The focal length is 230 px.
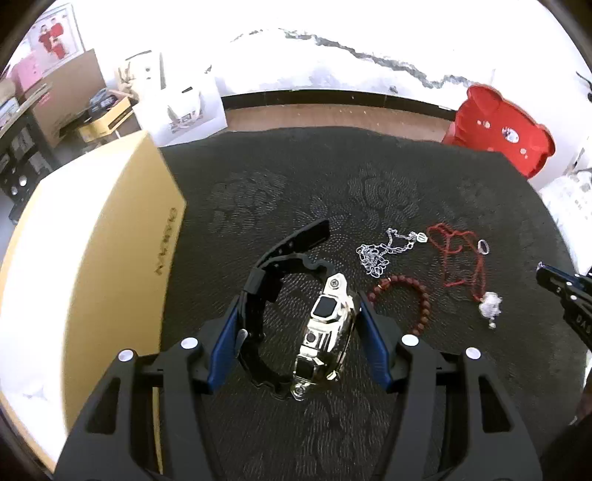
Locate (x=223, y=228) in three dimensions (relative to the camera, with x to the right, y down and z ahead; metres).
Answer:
(-0.076, -0.012, 0.227)

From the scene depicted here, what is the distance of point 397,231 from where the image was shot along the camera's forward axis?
221 mm

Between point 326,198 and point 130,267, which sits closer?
point 130,267

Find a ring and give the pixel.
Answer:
(483,247)

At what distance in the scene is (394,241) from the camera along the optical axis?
0.706 ft

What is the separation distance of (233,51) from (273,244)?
1388 mm

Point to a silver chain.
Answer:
[385, 250]

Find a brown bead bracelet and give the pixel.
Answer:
(403,296)

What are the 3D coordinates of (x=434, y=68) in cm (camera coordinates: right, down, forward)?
(91.6, -114.3, 96.5)

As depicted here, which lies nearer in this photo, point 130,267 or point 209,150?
point 130,267

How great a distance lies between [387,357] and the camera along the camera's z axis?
67mm

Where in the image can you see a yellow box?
(85,281)

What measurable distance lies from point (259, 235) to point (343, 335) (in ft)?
0.52

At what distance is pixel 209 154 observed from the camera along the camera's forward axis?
0.982 ft

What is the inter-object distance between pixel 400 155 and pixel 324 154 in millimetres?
114

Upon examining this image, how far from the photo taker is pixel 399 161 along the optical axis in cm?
28.4

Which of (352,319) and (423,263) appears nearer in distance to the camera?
(352,319)

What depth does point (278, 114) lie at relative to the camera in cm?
121.6

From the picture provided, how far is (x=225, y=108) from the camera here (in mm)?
1281

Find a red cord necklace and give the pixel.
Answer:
[459, 259]

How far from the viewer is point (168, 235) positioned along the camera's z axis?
7.83 inches

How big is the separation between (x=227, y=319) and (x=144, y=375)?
43 millimetres

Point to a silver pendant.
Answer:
[489, 304]
